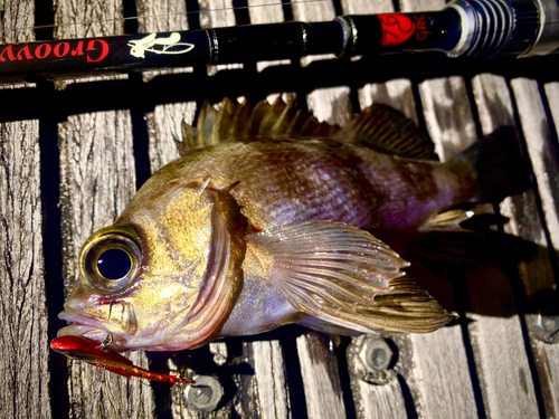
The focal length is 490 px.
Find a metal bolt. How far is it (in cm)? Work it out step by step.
Location: (204, 393)
Edges: (190, 406), (218, 380)
Apparent size = sqrt((218 - 190)^2 + (406 - 380)^2) = 38 px
True size ≈ 1.8 cm
Distance = focal length * true size / apparent size = 490 * 1.8 / 38 = 23.2 cm
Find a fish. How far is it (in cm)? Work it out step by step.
Location: (280, 230)
Edges: (65, 304), (521, 160)
Apparent size = sqrt((521 - 65)^2 + (304 - 160)^2) = 478 px
True size ≈ 18.3 cm
Distance = focal length * true size / apparent size = 490 * 18.3 / 478 = 18.8 cm
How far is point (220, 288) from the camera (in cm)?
18.1
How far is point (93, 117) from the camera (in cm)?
24.9
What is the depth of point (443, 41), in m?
0.240
